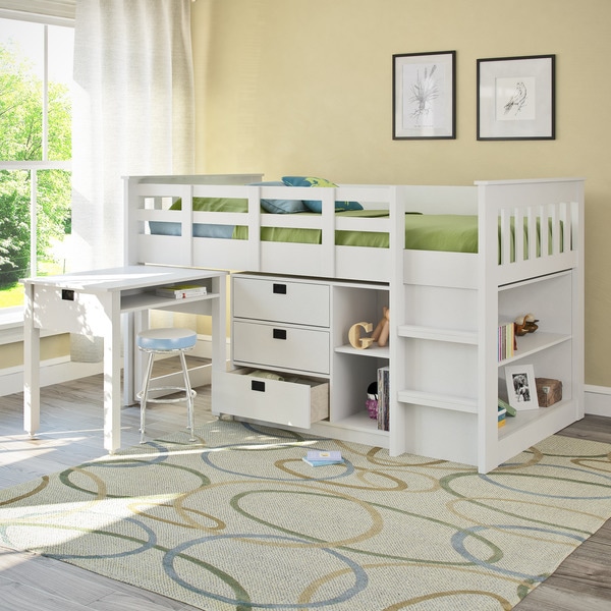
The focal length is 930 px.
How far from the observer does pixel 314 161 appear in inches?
186

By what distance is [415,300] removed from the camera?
3398mm

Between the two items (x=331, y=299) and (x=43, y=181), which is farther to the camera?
(x=43, y=181)

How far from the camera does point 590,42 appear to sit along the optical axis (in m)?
3.88

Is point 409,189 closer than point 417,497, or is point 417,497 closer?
point 417,497

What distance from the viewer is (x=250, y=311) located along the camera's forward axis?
3.80m

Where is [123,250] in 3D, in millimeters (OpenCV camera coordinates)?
(-839, -256, 4289)

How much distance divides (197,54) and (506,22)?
1.77 meters

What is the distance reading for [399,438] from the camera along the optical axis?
11.3ft

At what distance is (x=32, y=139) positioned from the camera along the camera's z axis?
4523 millimetres

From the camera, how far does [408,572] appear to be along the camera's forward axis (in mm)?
2424

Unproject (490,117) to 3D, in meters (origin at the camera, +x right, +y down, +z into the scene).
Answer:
(0.82, -0.84, 4.14)

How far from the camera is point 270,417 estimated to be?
12.0ft

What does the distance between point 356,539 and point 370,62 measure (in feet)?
8.51

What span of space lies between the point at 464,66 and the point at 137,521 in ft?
8.37

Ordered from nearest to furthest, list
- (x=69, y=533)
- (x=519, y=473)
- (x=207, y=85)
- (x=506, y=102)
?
1. (x=69, y=533)
2. (x=519, y=473)
3. (x=506, y=102)
4. (x=207, y=85)

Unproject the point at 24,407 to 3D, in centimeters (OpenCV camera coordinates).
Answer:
(-111, 40, 368)

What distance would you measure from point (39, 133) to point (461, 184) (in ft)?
6.76

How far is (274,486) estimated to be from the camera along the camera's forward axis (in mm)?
3080

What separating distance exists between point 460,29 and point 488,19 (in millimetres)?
135

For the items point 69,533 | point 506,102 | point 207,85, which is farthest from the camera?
point 207,85

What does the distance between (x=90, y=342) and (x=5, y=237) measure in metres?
0.68

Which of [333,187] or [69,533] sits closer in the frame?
[69,533]
